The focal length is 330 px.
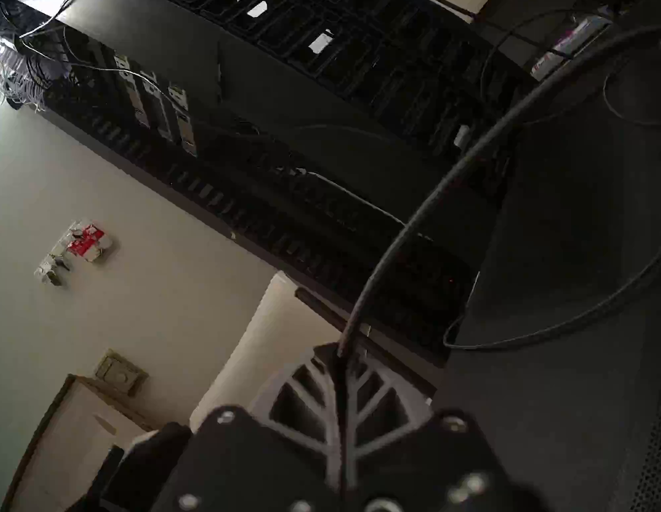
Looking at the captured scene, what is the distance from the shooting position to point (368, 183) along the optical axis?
0.469 m

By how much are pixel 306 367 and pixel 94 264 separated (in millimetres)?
1123

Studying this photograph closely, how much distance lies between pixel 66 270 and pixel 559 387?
4.004 ft

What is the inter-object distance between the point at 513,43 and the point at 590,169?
133.3cm

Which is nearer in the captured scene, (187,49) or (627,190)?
(627,190)

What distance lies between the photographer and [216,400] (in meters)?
0.747

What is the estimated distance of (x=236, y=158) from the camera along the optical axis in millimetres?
1020

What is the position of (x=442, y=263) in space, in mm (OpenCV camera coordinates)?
(393, 24, 1114)

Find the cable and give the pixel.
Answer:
[432,200]

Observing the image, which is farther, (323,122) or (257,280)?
(257,280)

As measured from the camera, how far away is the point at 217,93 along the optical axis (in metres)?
0.455

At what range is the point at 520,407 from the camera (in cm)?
18.3

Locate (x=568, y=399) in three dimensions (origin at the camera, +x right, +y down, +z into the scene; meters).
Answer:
(0.132, 0.079, 0.156)

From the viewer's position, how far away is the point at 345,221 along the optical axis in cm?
106.1

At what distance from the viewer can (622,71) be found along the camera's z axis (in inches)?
10.02

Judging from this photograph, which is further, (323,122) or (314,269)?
(314,269)

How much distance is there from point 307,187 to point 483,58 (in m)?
0.681

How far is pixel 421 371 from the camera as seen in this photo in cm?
111.3
